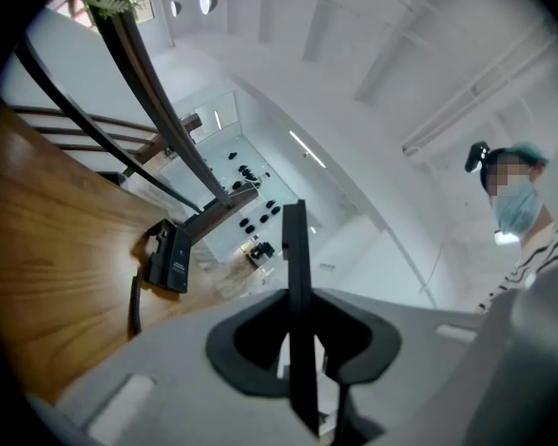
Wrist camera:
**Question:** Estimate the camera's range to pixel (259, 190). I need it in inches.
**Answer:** Approx. 143.1 in

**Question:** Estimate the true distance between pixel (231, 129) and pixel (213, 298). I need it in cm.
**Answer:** Approx. 437.4 cm

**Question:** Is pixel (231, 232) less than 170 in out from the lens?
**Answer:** Yes

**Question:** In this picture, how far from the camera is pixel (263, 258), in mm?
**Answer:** Approx. 4208 mm

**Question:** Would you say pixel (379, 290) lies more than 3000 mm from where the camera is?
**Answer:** No

